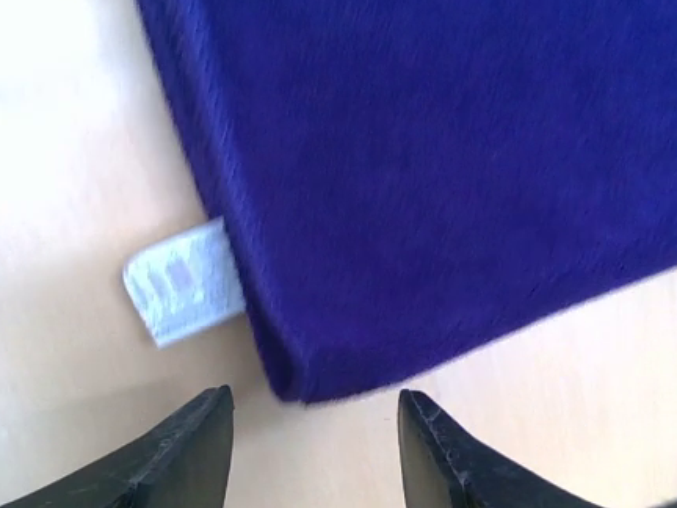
Report the depth value at the small white label.
around 6.3 in
Quick check: width of the small white label?
around 1.1 in
